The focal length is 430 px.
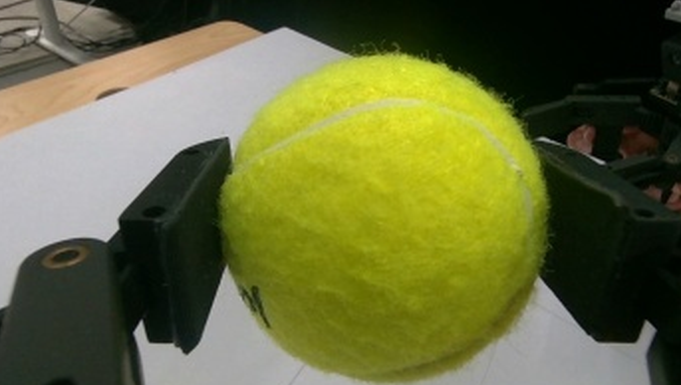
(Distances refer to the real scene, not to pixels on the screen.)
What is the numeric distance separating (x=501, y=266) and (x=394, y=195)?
23 millimetres

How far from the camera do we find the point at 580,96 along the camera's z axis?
0.319 metres

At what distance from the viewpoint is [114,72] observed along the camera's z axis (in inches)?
18.90

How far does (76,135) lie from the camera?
1.158 feet

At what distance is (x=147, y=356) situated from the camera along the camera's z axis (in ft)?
0.732

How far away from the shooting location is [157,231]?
0.070m

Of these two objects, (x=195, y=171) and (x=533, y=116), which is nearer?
(x=195, y=171)

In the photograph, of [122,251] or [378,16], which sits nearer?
[122,251]

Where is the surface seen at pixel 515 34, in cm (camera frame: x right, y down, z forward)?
(38.2, -34.4, 94.0)

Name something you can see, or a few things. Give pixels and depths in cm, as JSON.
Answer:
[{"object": "ball", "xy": [384, 215], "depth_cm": 6.3}]

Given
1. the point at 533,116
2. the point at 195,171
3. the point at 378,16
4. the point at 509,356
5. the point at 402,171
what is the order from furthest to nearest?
the point at 378,16 → the point at 533,116 → the point at 509,356 → the point at 195,171 → the point at 402,171

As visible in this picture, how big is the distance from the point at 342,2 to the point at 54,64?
3.836ft

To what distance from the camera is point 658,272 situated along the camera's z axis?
0.232 ft

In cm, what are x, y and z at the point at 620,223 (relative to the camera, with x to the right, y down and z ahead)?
(4.7, 0.5, 7.1)

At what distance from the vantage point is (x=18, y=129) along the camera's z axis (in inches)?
14.91

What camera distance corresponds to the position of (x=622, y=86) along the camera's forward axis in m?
0.317

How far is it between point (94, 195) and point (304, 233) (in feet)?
0.955

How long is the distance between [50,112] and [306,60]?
279 millimetres
